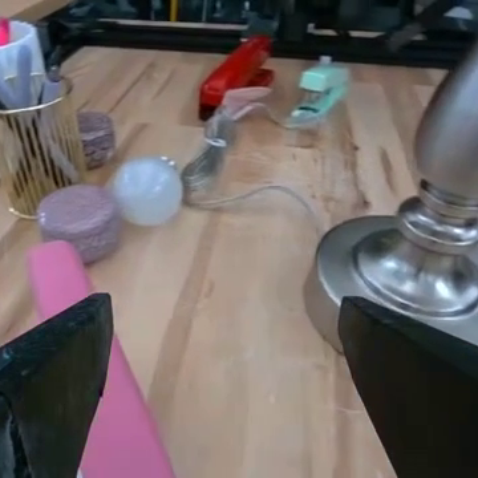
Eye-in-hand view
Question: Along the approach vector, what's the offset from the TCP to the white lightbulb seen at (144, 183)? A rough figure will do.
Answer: 25 cm

